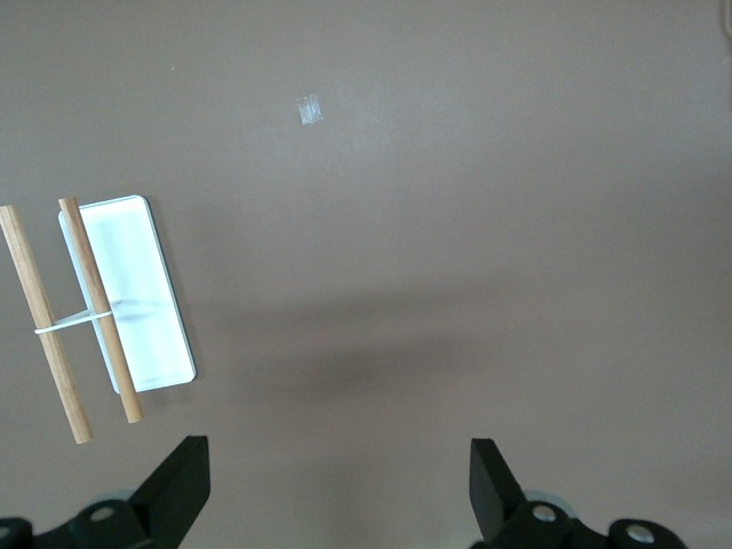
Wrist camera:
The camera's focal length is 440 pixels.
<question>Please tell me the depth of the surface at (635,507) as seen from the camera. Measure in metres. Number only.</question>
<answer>0.616</answer>
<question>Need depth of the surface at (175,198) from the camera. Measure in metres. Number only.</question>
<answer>0.530</answer>
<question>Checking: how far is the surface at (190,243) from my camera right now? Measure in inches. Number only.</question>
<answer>21.3</answer>
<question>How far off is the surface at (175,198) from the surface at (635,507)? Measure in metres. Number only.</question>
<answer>0.740</answer>
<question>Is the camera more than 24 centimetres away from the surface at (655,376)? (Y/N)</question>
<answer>Y.</answer>
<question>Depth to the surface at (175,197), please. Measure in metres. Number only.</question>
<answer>0.530</answer>
